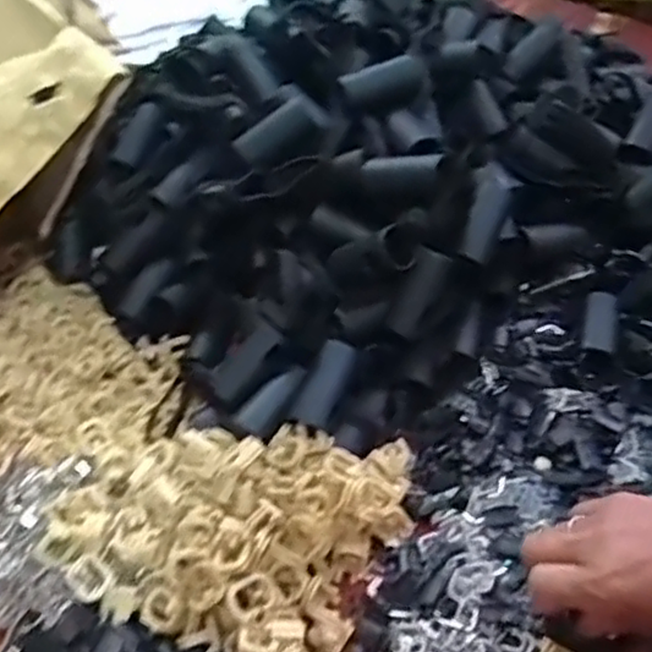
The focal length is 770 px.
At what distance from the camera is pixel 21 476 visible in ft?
1.852

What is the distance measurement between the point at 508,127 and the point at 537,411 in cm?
25.0

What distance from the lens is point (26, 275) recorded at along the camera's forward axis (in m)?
0.723

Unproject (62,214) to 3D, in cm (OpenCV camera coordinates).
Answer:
(-22.2, -9.5, 66.3)

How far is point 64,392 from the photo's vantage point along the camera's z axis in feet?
1.988

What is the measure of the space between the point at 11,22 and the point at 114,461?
347 mm

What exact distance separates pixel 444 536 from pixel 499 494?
4.4 cm

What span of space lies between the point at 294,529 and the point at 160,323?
9.24 inches

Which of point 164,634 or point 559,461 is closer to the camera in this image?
point 164,634

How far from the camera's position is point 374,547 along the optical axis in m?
0.492

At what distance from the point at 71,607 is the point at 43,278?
322 millimetres

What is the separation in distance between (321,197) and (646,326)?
0.260m

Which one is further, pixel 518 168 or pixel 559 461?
pixel 518 168

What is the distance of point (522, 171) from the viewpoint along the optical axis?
0.608m

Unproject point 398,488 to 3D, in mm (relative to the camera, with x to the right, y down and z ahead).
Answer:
(47, 104, 500)

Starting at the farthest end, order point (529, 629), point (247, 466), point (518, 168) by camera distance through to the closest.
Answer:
point (518, 168), point (247, 466), point (529, 629)

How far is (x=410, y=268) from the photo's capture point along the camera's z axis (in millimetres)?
511

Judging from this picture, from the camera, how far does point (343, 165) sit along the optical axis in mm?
568

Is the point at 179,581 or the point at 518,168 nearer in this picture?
the point at 179,581

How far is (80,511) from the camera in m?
0.515

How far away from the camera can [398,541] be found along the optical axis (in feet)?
1.594

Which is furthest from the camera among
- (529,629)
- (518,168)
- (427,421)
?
(518,168)

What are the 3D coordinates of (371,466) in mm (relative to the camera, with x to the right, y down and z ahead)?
(30, 93, 514)
